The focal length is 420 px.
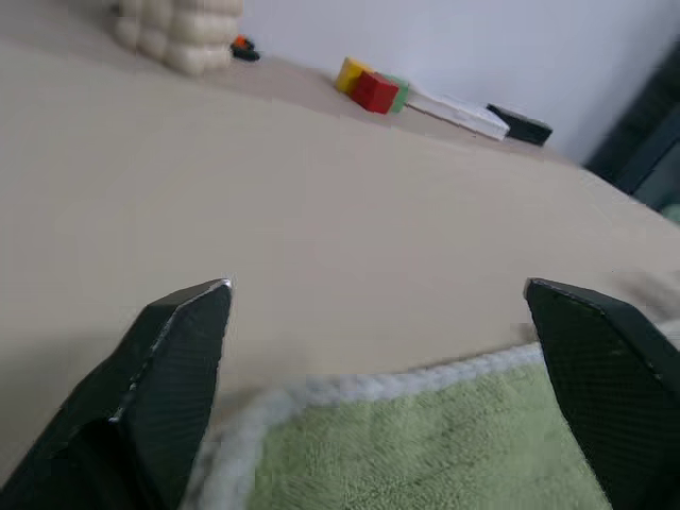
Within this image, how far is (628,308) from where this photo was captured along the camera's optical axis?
74mm

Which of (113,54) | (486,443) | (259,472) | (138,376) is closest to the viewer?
(138,376)

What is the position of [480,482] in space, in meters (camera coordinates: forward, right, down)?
(0.139, 0.048, 0.076)

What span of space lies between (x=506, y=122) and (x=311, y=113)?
1.581 feet

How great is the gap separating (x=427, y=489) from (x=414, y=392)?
0.119ft

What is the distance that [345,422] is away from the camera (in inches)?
5.38

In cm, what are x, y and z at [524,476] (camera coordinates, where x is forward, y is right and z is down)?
(14.8, 6.6, 7.9)

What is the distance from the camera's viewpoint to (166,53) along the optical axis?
38.2 cm

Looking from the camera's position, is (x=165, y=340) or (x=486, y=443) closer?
(x=165, y=340)

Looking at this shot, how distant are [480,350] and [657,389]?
14.3cm

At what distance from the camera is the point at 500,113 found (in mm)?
752

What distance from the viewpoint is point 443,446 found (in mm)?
144

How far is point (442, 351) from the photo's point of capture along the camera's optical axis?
0.614 feet

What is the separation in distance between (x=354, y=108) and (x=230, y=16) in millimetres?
177

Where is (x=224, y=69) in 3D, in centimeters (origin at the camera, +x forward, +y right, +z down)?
(45.1, -12.4, -20.3)

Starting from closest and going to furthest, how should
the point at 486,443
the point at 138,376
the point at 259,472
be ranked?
the point at 138,376 → the point at 259,472 → the point at 486,443

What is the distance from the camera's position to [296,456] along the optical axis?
121 millimetres

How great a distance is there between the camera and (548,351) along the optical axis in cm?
9.2

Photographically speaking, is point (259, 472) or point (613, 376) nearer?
point (613, 376)

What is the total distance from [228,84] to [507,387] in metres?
0.371

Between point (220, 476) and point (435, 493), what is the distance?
66 millimetres

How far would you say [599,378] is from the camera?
0.241ft

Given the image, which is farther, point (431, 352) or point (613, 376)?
point (431, 352)
